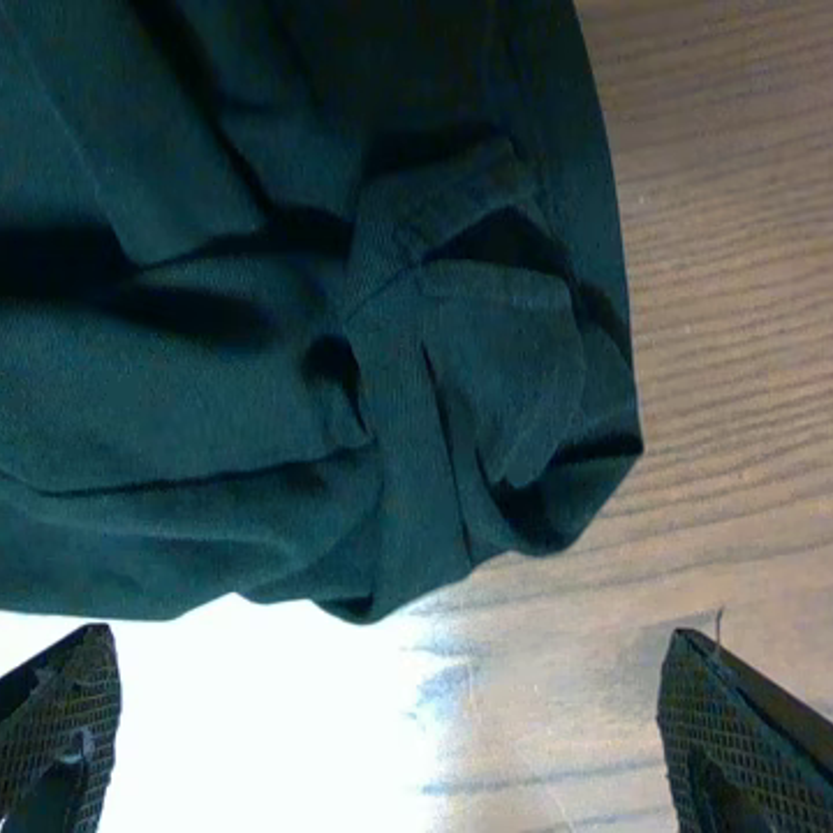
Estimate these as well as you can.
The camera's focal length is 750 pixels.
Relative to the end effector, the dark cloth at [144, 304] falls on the left.
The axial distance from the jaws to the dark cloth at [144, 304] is 9.0cm.
